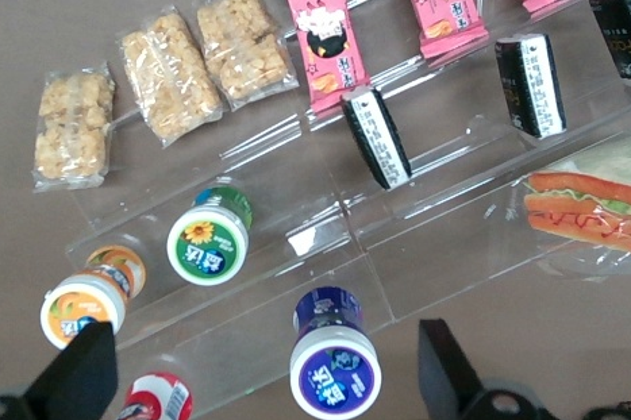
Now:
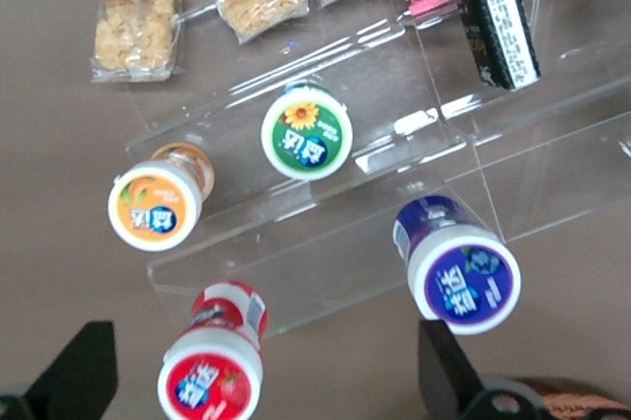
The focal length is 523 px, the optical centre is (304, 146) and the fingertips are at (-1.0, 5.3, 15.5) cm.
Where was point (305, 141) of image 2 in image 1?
[204, 253]
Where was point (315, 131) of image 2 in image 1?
[212, 244]
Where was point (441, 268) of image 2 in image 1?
[311, 367]
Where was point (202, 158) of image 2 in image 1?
[131, 258]
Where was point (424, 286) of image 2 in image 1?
[299, 383]
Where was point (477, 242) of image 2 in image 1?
[340, 344]
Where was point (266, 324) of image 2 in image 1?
[190, 409]
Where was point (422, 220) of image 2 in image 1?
[311, 314]
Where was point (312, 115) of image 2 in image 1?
[208, 231]
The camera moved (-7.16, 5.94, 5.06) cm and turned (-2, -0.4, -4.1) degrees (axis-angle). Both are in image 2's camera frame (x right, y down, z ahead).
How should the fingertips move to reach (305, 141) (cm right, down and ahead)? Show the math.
Same point in image 1: (204, 253)
Lens distortion: small
Without the rotation = (204, 253) rotated by (2, 0.4, 4.1) degrees = (202, 227)
Parallax in x = 202 - 305 = -103 px
Pixels from centre = 202 - 304 = -102 px
Depth = (focal length * move right - pixels from centre * move ahead) / parallax = (523 * (-7.16) - (-102) * 5.06) / (-103) = (-3744.68 - (-516.12)) / (-103) = -3228.56 / (-103) = 31.3 cm
Right of the camera = (x - centre x) * depth / focal length = (305 - 304) * 31.3 / 523 = 0.1 cm
Down from the camera = (y - centre y) * depth / focal length = (141 - 146) * 31.3 / 523 = -0.3 cm
Offset = (right, down, depth) - fingertips = (0.1, -0.3, 31.3) - (-1.0, 5.3, 15.5) = (1.1, -5.6, 15.8) cm
Would closing now pinch that exact spot? no
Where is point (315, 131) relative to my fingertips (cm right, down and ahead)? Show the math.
Same point in image 1: (212, 244)
Lens distortion: small
Without the rotation = (212, 244) rotated by (2, 0.4, 4.1) degrees = (210, 218)
Parallax in x = 210 - 315 = -105 px
Pixels from centre = 210 - 304 = -94 px
Depth = (focal length * move right - pixels from centre * move ahead) / parallax = (523 * (-7.16) - (-94) * 5.06) / (-105) = (-3744.68 - (-475.64)) / (-105) = -3269.04 / (-105) = 31.1 cm
Right of the camera = (x - centre x) * depth / focal length = (315 - 304) * 31.1 / 523 = 0.7 cm
Down from the camera = (y - centre y) * depth / focal length = (131 - 146) * 31.1 / 523 = -0.9 cm
Offset = (right, down, depth) - fingertips = (0.7, -0.9, 31.1) - (-1.0, 5.3, 15.5) = (1.7, -6.2, 15.6) cm
Would closing now pinch that exact spot? no
